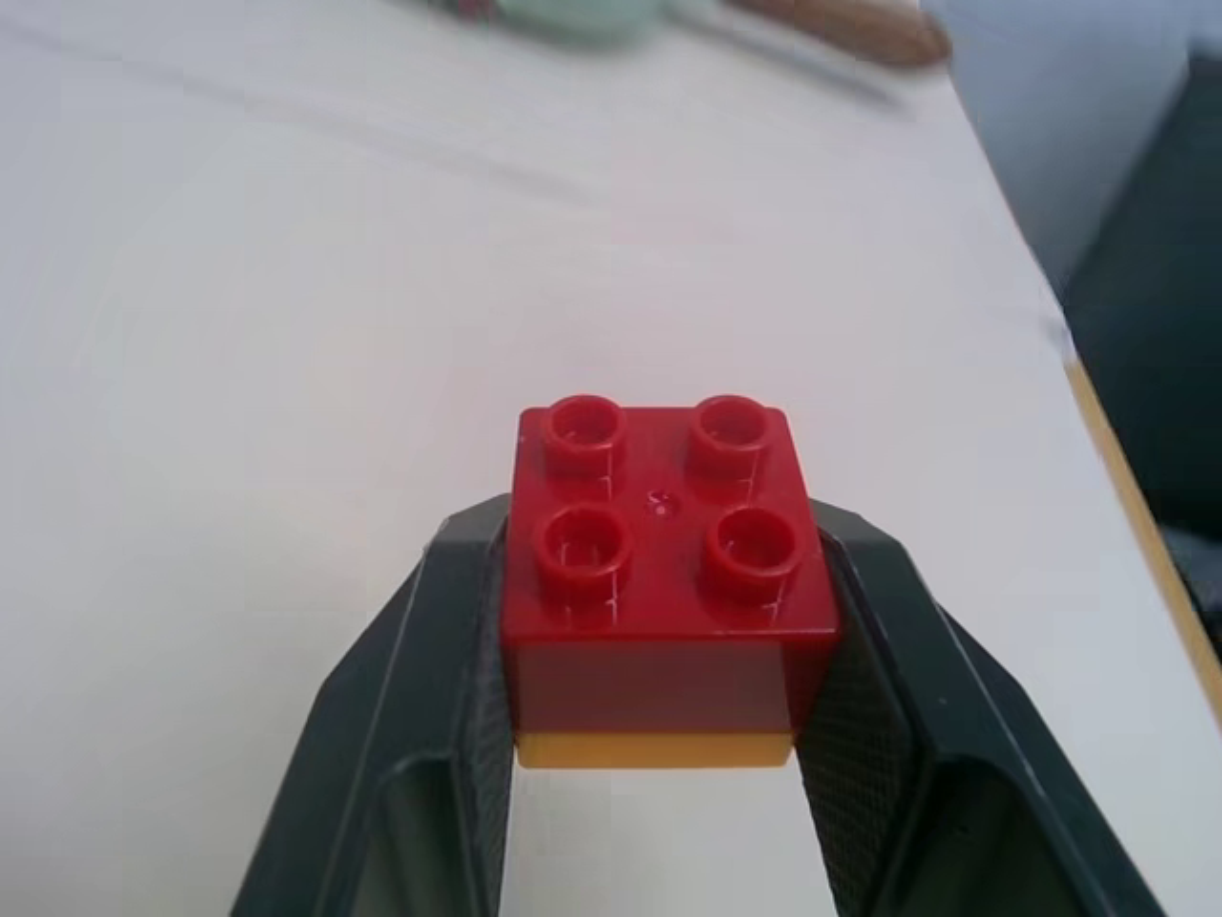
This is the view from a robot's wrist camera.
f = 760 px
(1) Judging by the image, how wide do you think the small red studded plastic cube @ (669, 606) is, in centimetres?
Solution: ~3.1 centimetres
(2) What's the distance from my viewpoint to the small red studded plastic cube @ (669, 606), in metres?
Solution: ~0.071 metres
